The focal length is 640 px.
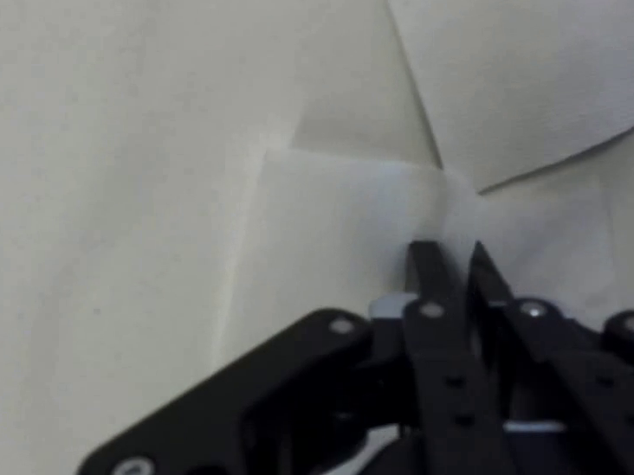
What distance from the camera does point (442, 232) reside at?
17.0 cm

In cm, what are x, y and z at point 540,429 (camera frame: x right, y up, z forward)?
(3.4, -2.9, 9.7)

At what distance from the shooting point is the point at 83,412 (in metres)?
0.166

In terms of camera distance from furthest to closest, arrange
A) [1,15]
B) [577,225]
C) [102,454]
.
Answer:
[577,225]
[1,15]
[102,454]

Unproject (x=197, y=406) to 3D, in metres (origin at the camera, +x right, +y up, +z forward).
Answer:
(-0.018, -0.026, 0.099)

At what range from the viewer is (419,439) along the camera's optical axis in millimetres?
88

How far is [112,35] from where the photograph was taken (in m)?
0.141

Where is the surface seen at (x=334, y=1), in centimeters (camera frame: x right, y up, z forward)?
(0.4, 5.7, 15.0)

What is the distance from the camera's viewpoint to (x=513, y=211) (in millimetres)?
178

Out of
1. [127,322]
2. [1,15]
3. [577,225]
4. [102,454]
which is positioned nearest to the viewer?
[102,454]

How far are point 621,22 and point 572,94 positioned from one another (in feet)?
0.075

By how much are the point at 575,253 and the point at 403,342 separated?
0.091 meters

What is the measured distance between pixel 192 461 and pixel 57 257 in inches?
3.28

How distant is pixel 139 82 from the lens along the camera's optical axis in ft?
0.479

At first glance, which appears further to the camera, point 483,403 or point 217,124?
point 217,124

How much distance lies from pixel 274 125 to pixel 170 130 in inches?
0.98

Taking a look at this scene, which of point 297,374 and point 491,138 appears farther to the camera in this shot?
point 491,138

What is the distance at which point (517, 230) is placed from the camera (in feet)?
0.591

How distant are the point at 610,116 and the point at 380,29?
72 millimetres

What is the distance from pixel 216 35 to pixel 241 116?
20 millimetres

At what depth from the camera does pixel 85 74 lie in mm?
143

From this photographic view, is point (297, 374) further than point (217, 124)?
No

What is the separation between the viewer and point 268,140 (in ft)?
0.515
